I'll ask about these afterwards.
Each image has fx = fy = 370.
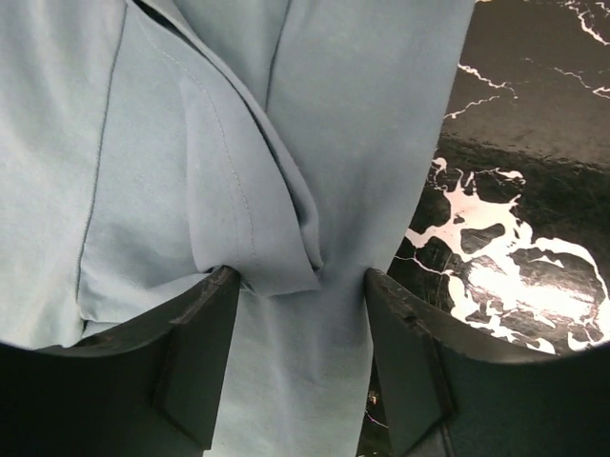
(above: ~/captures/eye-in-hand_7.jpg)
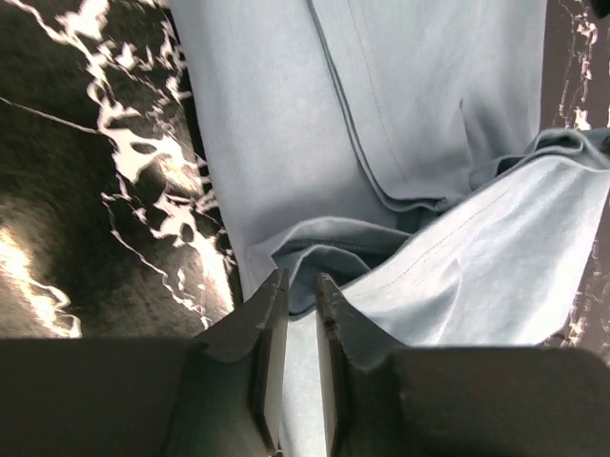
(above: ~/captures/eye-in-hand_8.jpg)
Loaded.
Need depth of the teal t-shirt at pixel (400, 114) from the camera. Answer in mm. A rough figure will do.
I'd estimate 211 mm.
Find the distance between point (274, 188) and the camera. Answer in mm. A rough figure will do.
About 178 mm.
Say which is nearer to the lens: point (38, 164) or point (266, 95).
Should be point (38, 164).
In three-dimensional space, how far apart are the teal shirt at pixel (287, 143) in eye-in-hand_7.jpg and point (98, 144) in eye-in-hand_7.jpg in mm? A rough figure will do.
Around 102 mm, point to point.
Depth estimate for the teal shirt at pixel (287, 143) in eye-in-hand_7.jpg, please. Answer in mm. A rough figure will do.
Estimated at 165 mm.
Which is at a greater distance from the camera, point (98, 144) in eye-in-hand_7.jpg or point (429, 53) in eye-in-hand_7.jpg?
I'd go with point (98, 144) in eye-in-hand_7.jpg.
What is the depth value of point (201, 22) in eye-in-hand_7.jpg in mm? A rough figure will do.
Roughly 173 mm from the viewpoint.
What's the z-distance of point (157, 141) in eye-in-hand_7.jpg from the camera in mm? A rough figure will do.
Depth: 182 mm.
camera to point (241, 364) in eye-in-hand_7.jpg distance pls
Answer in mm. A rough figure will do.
It's roughly 167 mm from the lens.
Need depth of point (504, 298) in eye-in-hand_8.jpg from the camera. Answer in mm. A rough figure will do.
266 mm.
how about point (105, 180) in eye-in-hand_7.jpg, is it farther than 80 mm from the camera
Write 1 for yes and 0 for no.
1
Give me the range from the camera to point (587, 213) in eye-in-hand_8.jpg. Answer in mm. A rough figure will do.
Around 240 mm.
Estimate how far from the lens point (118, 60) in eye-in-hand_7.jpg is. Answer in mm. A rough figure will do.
Estimated at 189 mm.
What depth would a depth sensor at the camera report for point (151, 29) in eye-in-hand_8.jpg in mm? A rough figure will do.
I'd say 147 mm.
